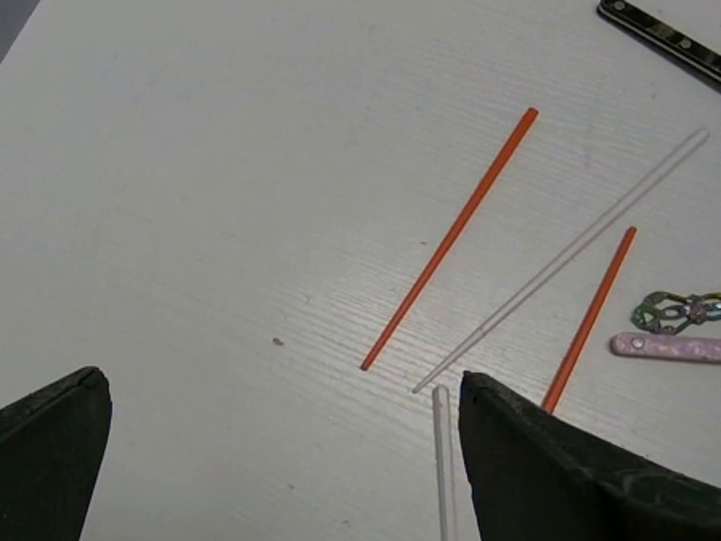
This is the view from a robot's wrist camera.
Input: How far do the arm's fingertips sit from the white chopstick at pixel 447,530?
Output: The distance separating the white chopstick at pixel 447,530 from the fingertips is 21.5cm.
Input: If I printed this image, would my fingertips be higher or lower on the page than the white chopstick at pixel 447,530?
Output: In the image, the fingertips appear higher than the white chopstick at pixel 447,530.
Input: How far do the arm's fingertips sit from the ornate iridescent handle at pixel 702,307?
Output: The distance separating the ornate iridescent handle at pixel 702,307 from the fingertips is 29.9cm.
